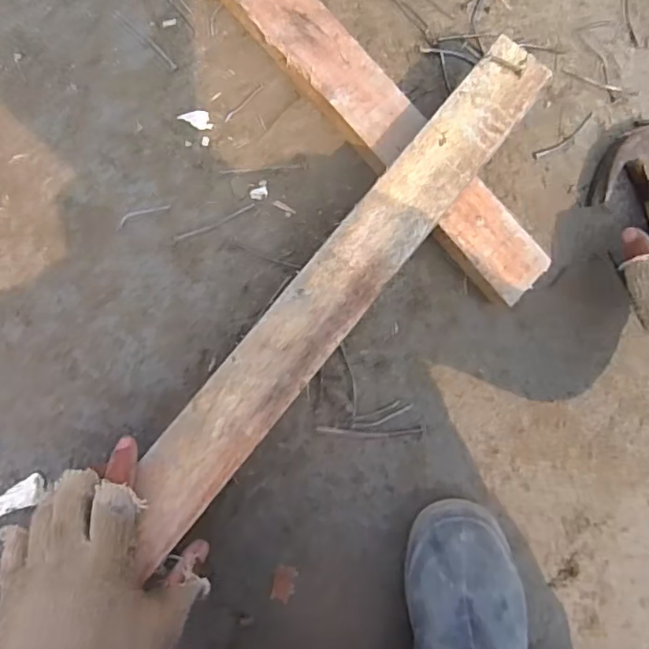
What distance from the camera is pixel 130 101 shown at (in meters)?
0.482

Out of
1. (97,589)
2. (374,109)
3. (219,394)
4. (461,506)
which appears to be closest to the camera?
(97,589)

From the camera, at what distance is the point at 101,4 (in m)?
0.474

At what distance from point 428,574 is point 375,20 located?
0.497 metres

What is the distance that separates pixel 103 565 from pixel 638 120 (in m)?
0.603

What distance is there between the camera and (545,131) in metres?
0.539

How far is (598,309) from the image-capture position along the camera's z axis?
55.6 cm

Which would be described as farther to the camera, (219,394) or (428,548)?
(428,548)

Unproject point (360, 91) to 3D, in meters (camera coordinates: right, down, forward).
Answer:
(0.031, -0.203, 0.471)

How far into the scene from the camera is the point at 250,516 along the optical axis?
1.711 feet

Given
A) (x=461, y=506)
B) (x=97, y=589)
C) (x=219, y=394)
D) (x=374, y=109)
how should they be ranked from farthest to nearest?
(x=461, y=506) → (x=374, y=109) → (x=219, y=394) → (x=97, y=589)

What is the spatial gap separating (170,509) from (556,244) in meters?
0.415

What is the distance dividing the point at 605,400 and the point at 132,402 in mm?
444

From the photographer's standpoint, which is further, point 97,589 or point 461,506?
point 461,506

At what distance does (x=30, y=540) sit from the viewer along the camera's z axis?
0.392 metres

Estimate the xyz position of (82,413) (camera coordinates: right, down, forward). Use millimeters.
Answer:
(-212, 75, 495)

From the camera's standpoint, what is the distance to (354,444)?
20.79 inches

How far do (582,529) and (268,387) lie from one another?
354mm

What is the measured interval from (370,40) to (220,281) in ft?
0.877

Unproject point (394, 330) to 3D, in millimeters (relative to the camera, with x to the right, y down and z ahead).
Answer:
(64, 3, 527)

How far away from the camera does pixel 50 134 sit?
47.6 cm

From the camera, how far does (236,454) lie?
0.421 m

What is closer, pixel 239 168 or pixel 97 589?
pixel 97 589
